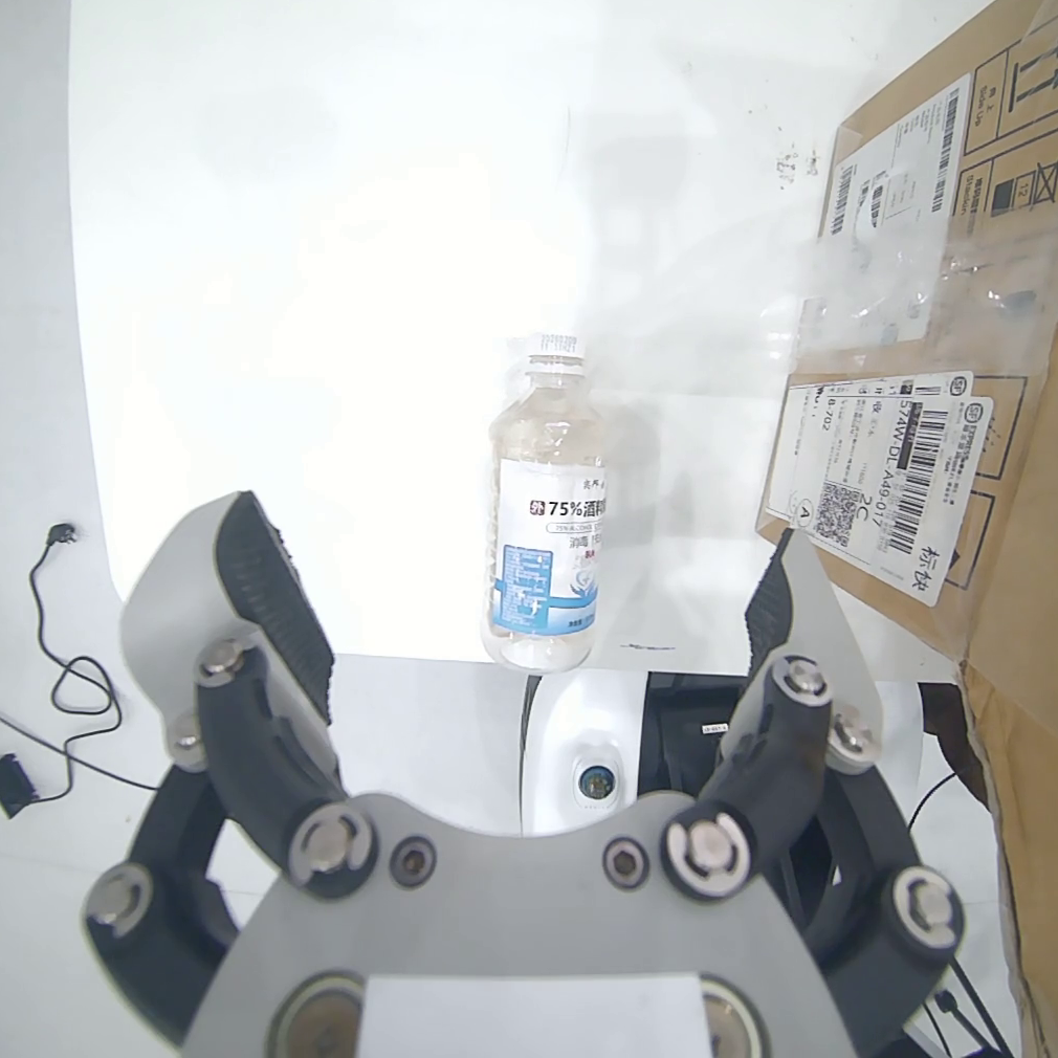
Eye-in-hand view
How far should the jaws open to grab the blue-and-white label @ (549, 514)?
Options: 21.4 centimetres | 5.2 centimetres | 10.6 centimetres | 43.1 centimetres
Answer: 5.2 centimetres
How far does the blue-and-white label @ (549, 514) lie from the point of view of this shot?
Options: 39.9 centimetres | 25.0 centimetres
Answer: 25.0 centimetres
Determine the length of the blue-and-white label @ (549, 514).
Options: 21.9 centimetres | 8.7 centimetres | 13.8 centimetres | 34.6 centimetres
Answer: 8.7 centimetres
